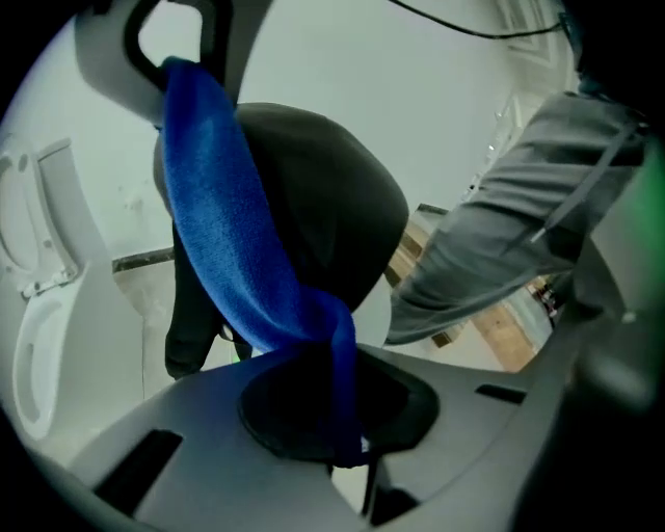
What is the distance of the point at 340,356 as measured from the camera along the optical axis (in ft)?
0.310

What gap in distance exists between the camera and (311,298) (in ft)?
0.363

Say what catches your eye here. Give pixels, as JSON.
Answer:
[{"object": "cloth", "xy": [244, 261]}, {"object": "backpack", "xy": [333, 198]}]

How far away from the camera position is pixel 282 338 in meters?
0.110

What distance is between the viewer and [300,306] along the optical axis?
0.354 ft

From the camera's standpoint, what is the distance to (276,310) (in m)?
0.106

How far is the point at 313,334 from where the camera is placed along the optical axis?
0.353 feet
